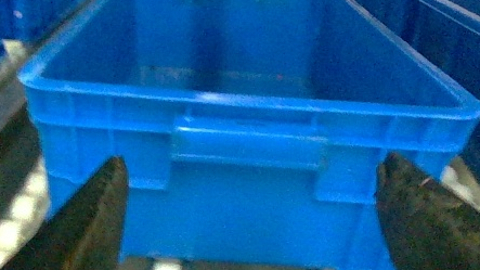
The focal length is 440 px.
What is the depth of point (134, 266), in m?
0.373
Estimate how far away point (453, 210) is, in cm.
7.8
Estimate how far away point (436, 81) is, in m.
0.336
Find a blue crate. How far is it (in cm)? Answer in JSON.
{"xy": [171, 58], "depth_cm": 71.5}
